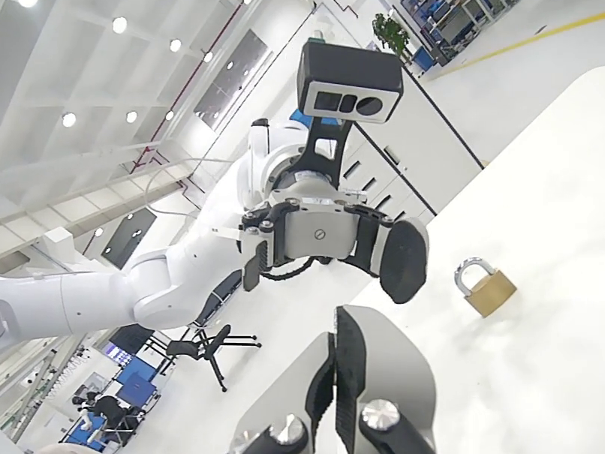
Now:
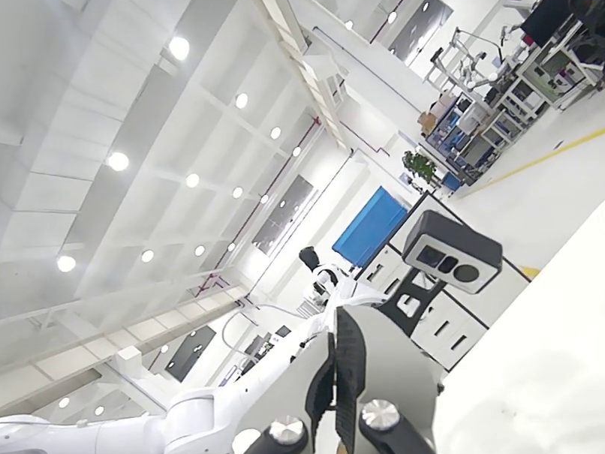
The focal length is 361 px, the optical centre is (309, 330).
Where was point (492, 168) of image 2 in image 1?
[468, 48]
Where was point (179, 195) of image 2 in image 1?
[103, 43]
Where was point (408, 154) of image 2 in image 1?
[380, 17]
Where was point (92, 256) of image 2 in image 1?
[2, 117]
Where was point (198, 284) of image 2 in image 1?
[132, 158]
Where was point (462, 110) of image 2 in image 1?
out of view
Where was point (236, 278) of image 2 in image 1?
[176, 154]
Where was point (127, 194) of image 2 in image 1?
[39, 39]
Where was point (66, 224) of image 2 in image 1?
out of view
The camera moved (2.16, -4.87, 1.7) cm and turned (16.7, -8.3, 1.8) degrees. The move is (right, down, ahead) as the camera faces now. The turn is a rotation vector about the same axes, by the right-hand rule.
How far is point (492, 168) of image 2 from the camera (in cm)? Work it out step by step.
Same point in image 1: (468, 48)
Lens distortion: too large to triangulate
Estimated depth ~ 557.2 cm
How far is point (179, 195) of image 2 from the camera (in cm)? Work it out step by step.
Same point in image 1: (103, 43)
Lens distortion: too large to triangulate
Estimated depth ~ 496.7 cm
